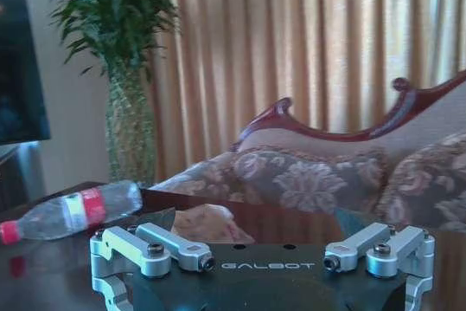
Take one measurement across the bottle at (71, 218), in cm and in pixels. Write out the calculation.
Physical span ≈ 6.0 cm
Edges: (64, 196), (75, 231)
Span in the image = √((75 - 64)² + (231 - 196)²) = 37 px
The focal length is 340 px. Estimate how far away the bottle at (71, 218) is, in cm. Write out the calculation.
Distance from the camera = focal length · physical span / span in the image = 340 · 6.0 / 37 = 55.1 cm
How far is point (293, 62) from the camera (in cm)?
229.8
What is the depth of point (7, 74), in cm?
210.7
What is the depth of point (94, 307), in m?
0.373
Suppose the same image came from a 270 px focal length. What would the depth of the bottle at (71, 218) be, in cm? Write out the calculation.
Distance from the camera = focal length · physical span / span in the image = 270 · 6.0 / 37 = 43.8 cm
